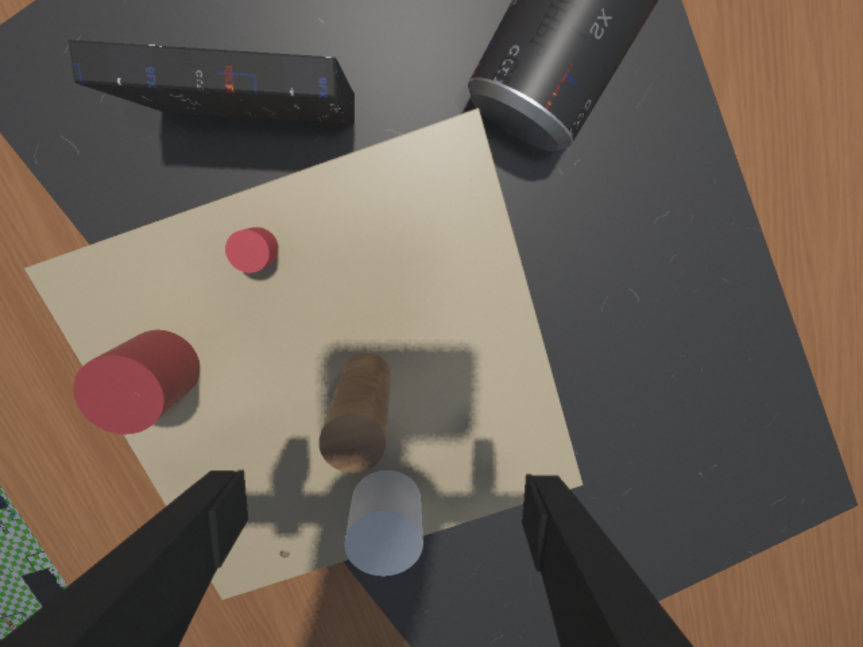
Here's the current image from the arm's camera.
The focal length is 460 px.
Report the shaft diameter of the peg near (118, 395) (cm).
3.2 cm

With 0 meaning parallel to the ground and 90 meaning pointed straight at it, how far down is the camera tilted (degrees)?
74°

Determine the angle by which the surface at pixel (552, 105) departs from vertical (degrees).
77°

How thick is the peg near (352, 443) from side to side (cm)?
2.2 cm

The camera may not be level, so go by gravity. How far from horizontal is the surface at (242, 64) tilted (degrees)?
0°

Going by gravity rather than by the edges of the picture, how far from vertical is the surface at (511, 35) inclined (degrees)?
38°

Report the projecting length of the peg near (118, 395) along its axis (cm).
3.3 cm

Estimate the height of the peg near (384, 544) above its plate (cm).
3.0 cm

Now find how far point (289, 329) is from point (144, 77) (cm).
10.5 cm

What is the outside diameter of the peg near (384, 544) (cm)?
3.4 cm

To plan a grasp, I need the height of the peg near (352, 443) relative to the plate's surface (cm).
5.9 cm

